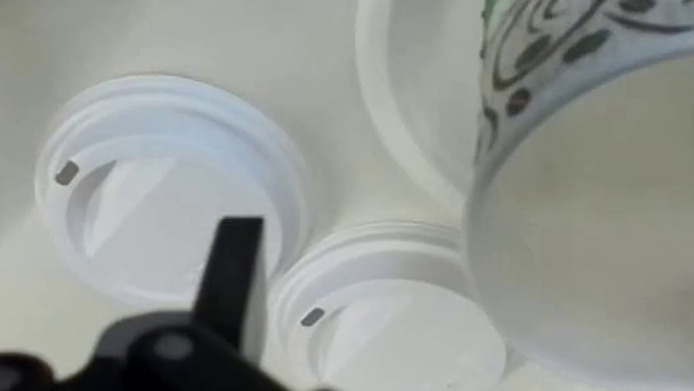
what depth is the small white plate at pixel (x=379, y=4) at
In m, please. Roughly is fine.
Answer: About 0.27 meters.
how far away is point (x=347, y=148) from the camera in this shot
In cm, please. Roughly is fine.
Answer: Its depth is about 31 centimeters.
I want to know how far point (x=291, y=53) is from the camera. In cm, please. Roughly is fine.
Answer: Point (x=291, y=53) sits about 29 centimeters away.
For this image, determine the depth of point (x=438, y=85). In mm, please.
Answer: That's 289 millimeters.
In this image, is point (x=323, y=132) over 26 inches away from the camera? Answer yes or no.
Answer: No.
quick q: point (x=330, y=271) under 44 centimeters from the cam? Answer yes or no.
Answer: Yes.
